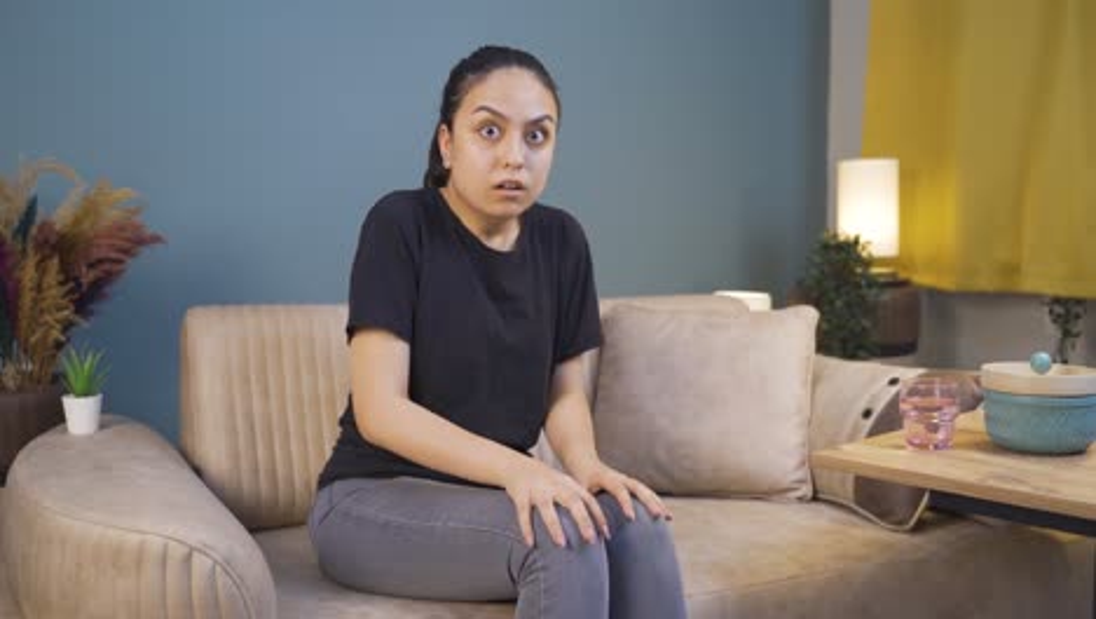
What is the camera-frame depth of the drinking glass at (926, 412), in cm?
153.7
